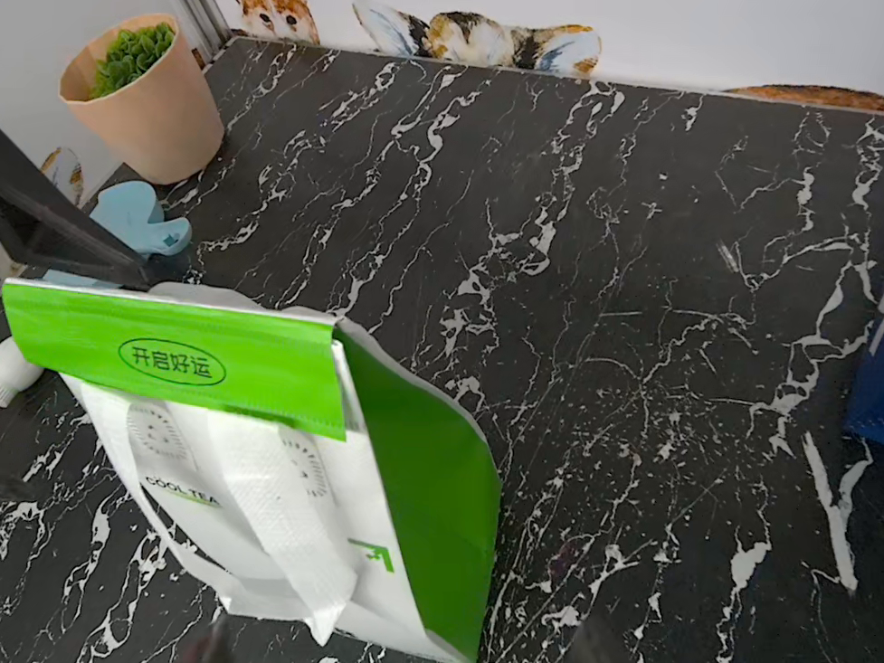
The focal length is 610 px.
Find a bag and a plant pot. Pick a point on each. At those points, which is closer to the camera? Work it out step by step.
Bag: pixel (317, 469), depth ≈ 18.1 cm
Plant pot: pixel (160, 127), depth ≈ 60.1 cm
Comparison: 18.1 < 60.1
Closer to the camera: bag
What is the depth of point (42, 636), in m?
0.424
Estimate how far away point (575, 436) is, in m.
0.385
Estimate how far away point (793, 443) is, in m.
0.348
